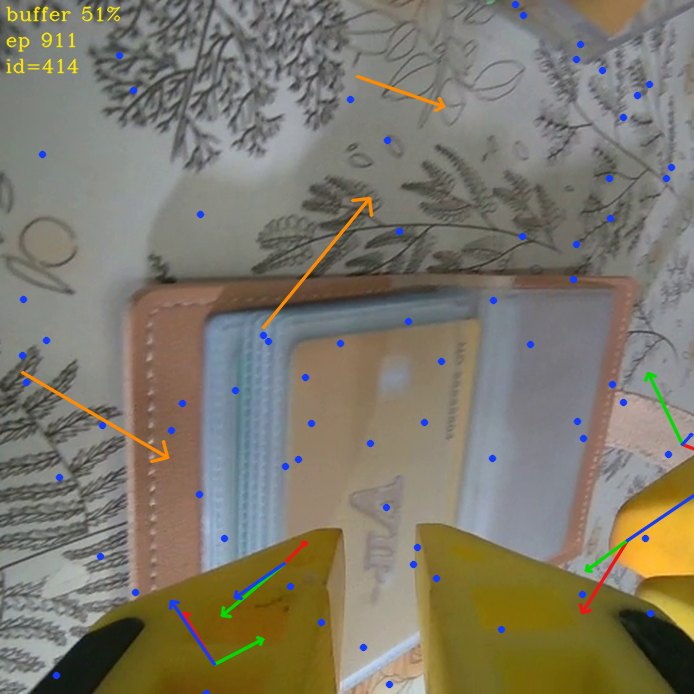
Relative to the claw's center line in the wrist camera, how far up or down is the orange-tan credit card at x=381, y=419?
0.006 m up
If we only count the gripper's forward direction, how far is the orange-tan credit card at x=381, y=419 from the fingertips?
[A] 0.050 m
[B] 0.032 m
B
